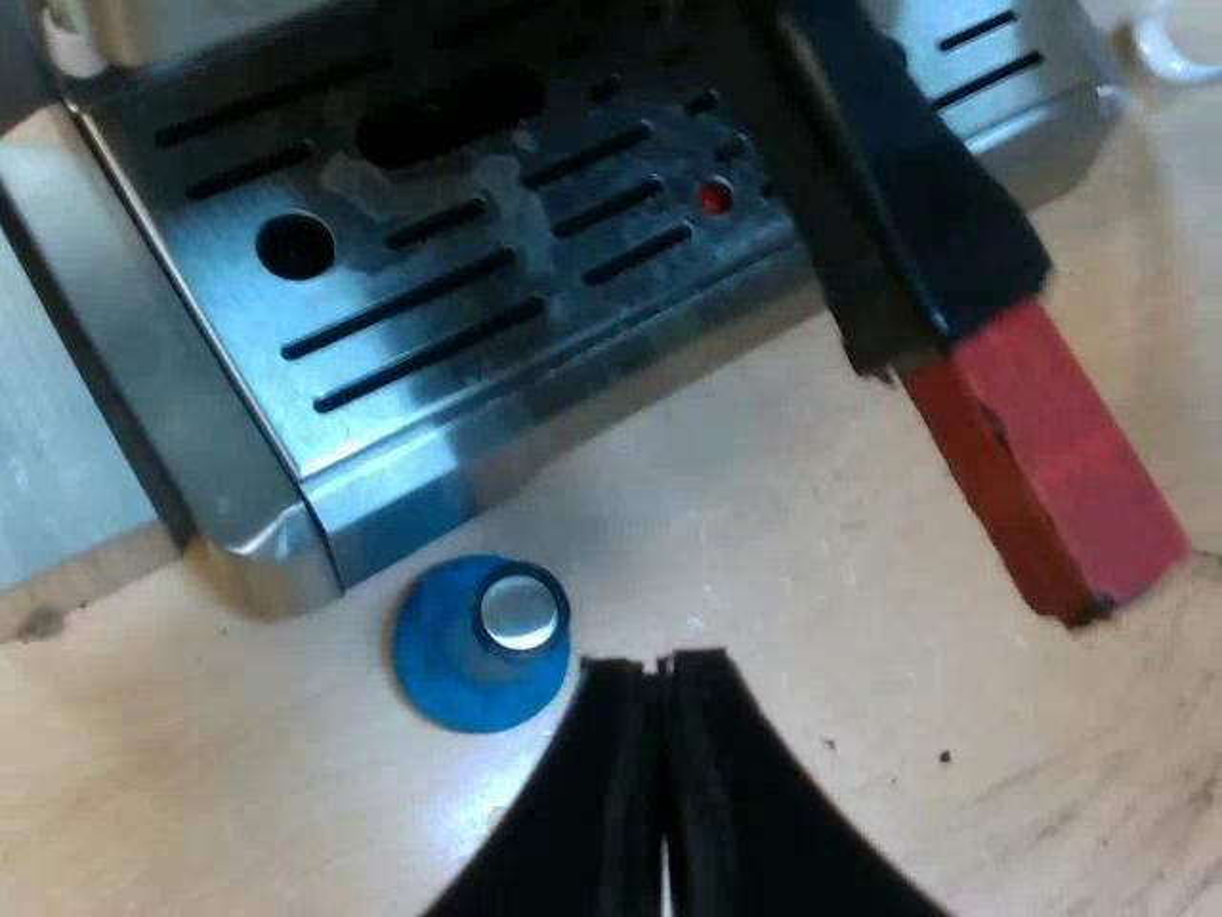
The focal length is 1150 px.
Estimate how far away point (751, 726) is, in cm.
9.8
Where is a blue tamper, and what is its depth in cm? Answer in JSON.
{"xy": [480, 640], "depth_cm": 26.8}
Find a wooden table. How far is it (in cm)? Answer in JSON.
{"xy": [804, 575], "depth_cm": 36.9}
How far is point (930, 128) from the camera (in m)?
0.176
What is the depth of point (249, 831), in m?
0.309
